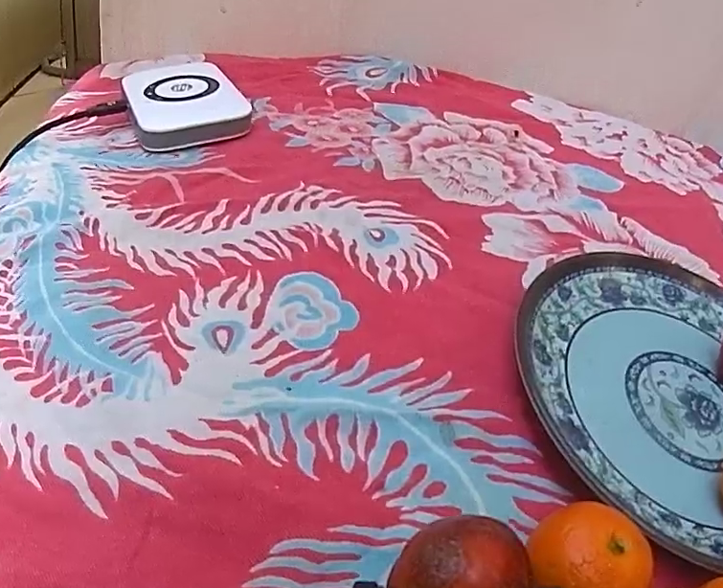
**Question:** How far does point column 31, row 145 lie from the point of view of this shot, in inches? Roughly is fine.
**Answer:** About 11in

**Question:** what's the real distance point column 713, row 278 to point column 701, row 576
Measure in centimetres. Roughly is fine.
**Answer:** About 19cm

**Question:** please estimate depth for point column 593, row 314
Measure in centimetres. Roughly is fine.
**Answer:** About 22cm

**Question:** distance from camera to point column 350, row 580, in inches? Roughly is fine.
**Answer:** About 5in

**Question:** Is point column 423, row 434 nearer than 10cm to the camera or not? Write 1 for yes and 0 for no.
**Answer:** 0

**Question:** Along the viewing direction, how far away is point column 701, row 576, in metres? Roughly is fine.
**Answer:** About 0.14m

